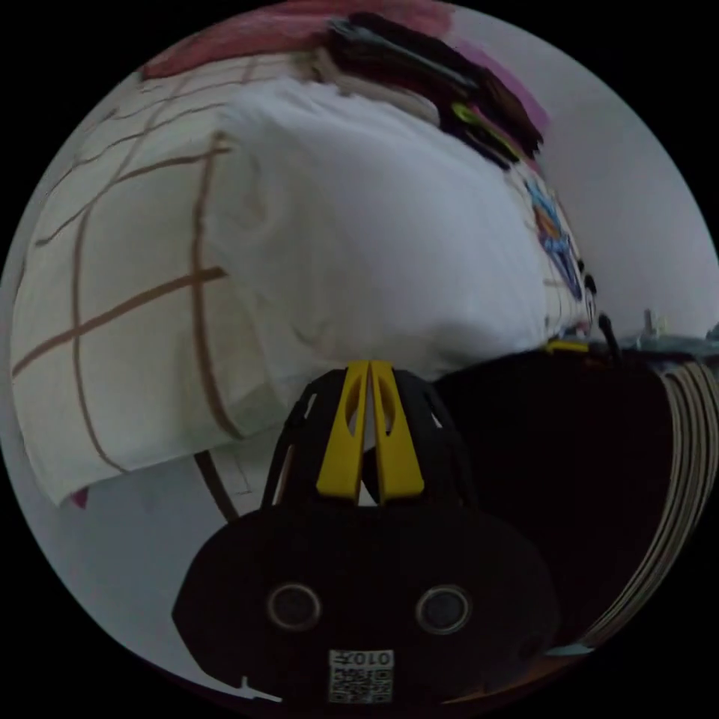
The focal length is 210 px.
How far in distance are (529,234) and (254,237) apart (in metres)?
0.72

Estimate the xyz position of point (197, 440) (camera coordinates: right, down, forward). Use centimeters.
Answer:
(-16.5, 7.3, 16.5)

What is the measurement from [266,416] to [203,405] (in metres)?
0.06

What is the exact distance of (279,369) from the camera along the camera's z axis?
0.19m

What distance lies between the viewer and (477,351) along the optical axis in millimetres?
312

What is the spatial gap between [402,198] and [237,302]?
0.846ft

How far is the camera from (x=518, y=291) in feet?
1.19

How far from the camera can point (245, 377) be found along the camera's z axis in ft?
0.58

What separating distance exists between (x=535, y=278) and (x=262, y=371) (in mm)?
638

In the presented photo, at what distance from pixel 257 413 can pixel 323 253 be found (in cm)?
17.4

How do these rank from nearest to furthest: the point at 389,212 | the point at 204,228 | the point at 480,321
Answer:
the point at 204,228 < the point at 389,212 < the point at 480,321

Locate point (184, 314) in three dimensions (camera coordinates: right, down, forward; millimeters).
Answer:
(-169, -49, 154)

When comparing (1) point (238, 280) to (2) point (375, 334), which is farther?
(2) point (375, 334)

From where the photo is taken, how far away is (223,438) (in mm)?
180

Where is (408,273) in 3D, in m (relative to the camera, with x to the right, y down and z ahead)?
(0.057, -0.113, 0.240)

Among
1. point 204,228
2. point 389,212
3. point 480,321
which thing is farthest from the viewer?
point 480,321

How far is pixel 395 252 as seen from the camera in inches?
9.15

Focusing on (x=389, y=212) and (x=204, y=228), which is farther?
(x=389, y=212)

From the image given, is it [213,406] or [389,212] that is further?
[389,212]

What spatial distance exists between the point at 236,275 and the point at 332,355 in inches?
4.87

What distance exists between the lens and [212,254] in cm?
15.9

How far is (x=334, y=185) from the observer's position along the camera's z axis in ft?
0.66

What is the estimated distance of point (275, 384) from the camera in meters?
0.19
